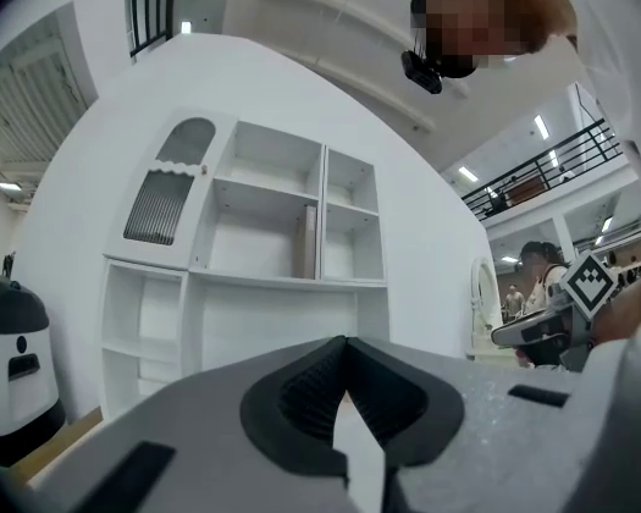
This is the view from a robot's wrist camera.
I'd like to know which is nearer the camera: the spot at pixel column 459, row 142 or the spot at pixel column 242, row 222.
the spot at pixel column 242, row 222
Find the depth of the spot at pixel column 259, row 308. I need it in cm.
74.2 centimetres
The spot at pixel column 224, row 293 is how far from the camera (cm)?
70.7 centimetres
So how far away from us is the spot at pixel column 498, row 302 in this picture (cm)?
146.5 centimetres
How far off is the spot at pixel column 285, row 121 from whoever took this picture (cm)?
100.1 centimetres
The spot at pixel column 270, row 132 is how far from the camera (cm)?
70.6 centimetres
